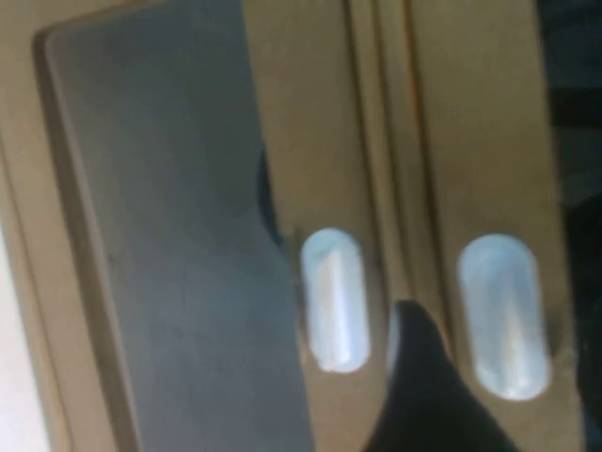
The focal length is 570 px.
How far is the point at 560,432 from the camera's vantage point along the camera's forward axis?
5.28 inches

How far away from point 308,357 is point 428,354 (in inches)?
2.72

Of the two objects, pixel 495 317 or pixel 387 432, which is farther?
pixel 495 317

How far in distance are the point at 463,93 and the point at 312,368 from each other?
3.17 inches

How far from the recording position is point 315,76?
14.0 centimetres

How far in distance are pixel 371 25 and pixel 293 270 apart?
64 mm

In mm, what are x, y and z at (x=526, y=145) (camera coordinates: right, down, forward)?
(51, -19, 126)

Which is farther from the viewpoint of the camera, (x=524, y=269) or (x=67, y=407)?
(x=67, y=407)

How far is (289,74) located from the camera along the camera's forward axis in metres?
0.14

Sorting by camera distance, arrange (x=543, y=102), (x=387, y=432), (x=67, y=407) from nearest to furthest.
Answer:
(x=387, y=432) < (x=543, y=102) < (x=67, y=407)

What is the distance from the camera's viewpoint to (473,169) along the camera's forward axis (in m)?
0.13

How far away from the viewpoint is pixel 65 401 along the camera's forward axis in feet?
0.68

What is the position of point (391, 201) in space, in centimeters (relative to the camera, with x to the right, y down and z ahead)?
(2.4, -0.7, 13.8)

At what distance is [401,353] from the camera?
91mm

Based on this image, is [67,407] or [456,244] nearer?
[456,244]

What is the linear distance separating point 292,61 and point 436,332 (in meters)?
0.08

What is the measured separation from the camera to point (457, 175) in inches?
5.18

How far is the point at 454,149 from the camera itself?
0.13 meters

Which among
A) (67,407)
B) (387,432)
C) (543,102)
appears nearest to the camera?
(387,432)

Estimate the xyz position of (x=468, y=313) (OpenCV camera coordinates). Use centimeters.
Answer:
(4.1, 1.9, 13.5)

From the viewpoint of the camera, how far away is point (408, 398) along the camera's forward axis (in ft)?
0.25

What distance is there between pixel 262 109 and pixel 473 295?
2.73 inches
